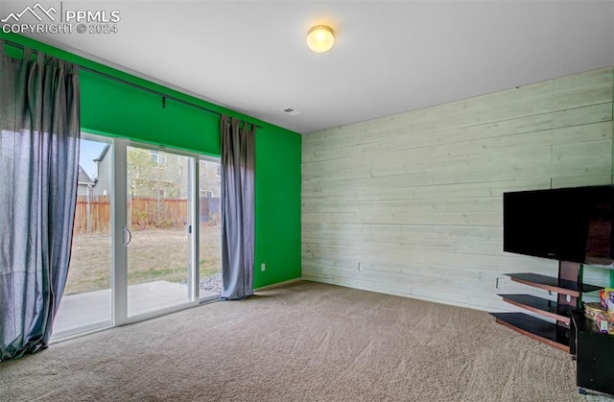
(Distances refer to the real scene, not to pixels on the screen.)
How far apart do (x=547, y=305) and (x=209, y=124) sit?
4.34 metres

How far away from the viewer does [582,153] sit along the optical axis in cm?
308

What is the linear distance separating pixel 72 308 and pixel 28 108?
1.90 m

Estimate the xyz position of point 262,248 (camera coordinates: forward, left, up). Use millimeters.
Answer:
(4715, 712, -750)

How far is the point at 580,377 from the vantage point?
203 cm

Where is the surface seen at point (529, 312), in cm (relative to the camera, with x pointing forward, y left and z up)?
(335, -252, -126)

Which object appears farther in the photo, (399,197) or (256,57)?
(399,197)

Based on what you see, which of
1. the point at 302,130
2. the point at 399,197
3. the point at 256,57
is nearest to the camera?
the point at 256,57

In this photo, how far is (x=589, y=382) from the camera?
201cm

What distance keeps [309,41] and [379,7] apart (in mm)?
579

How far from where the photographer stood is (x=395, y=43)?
2561mm

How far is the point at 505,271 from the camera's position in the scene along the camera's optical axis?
3488 millimetres

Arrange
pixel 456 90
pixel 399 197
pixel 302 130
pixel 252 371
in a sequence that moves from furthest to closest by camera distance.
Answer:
pixel 302 130 → pixel 399 197 → pixel 456 90 → pixel 252 371

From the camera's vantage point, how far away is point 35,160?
2.46 meters

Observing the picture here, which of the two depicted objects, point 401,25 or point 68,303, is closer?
point 401,25

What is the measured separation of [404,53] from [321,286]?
3.60 metres

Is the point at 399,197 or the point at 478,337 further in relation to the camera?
the point at 399,197

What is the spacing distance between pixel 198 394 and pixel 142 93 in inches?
119

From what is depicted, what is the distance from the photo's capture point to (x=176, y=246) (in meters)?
3.70

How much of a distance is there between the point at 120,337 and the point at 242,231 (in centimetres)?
183

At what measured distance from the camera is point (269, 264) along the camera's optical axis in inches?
190

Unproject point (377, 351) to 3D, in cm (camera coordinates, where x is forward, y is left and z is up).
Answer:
(261, -62, -133)

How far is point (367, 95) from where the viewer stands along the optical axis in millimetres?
3707
